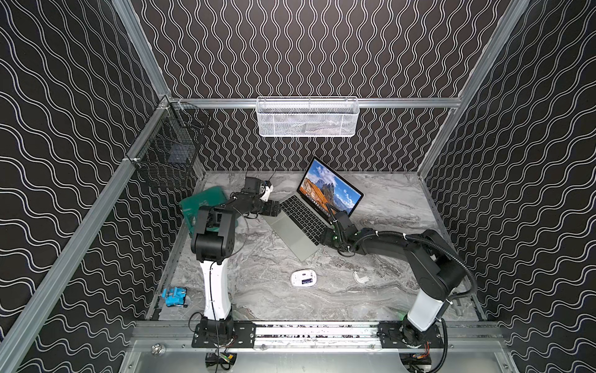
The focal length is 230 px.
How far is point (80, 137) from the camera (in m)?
0.57
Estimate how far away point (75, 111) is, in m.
0.56
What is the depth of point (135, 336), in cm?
77.1
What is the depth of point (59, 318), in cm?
52.9
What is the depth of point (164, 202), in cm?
94.8
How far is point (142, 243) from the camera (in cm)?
81.5
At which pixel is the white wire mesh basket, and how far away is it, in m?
(284, 116), 1.040 m
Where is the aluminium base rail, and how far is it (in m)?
(264, 336), 0.768 m
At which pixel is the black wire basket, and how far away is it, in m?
(173, 145), 1.004 m
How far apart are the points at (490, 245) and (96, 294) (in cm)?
122.5
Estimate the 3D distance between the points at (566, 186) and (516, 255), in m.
0.24
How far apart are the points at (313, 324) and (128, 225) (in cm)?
69.0
